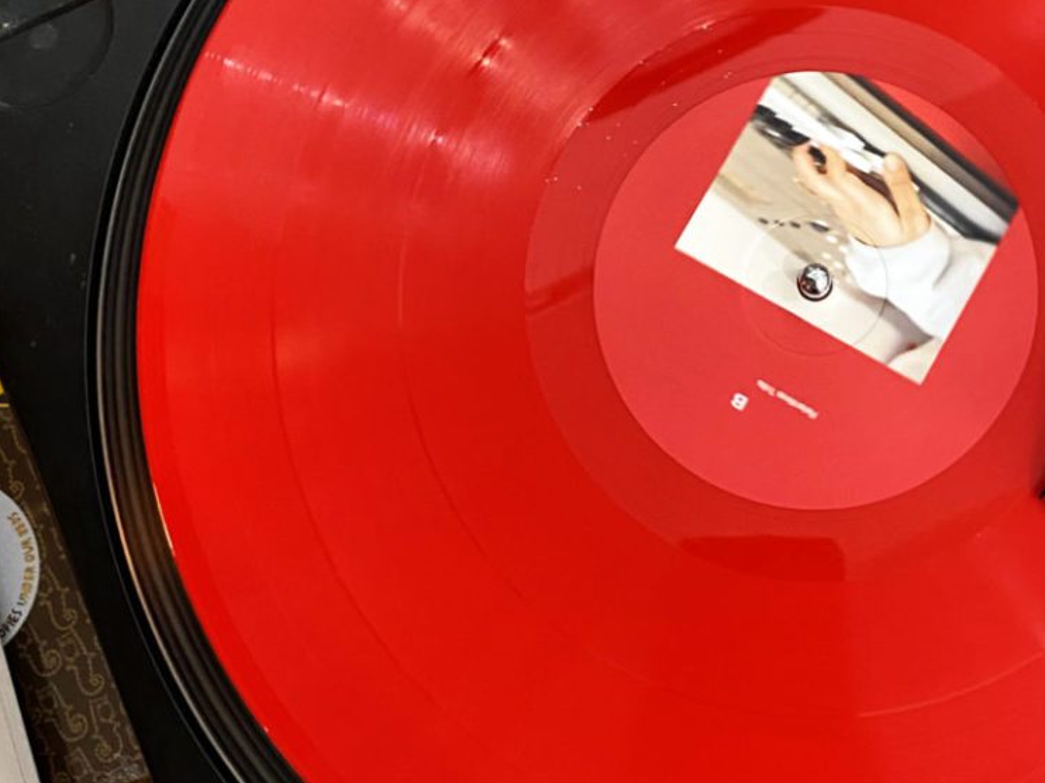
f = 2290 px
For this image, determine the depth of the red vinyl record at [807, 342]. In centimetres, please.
52.4 centimetres
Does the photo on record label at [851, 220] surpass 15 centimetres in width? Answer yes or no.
no
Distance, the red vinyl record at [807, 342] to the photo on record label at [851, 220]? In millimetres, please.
32 millimetres
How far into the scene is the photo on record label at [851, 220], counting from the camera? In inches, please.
21.1 inches
